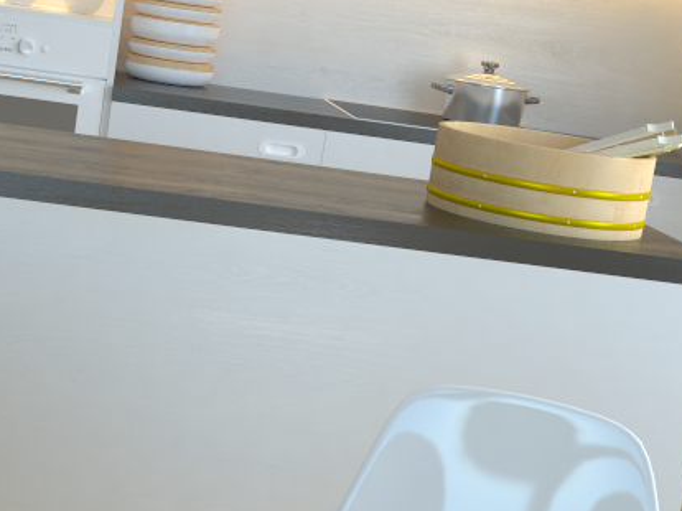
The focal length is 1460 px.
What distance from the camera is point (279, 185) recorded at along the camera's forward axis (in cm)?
247

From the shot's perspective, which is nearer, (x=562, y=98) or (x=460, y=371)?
(x=460, y=371)

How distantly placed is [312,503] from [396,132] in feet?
6.25

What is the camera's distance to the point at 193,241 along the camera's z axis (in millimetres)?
2220

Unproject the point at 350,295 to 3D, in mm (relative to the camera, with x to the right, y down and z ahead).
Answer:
(13, 63, 2278)

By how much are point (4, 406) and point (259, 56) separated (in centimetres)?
250

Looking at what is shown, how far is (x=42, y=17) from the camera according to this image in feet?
12.7

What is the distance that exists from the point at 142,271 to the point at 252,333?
199 millimetres

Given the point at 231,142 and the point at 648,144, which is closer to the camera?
the point at 648,144

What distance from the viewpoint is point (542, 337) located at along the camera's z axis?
2.34 metres

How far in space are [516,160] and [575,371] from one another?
0.35 m

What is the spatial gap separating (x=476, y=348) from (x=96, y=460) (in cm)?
62

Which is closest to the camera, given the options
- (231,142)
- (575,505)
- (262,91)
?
(575,505)

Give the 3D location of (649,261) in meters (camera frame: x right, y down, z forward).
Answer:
(0.49, 0.01, 2.35)

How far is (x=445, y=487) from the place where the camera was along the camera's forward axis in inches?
60.8

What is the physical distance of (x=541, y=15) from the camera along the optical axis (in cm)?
468

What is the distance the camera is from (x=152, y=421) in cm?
227

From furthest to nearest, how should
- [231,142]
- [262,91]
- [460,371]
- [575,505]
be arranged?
[262,91], [231,142], [460,371], [575,505]

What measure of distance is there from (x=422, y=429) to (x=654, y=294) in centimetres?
92

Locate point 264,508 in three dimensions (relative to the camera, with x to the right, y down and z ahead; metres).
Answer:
(-0.12, 0.40, 2.33)

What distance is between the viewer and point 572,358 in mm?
2357

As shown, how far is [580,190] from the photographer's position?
239cm

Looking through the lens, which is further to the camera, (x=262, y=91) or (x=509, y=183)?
(x=262, y=91)
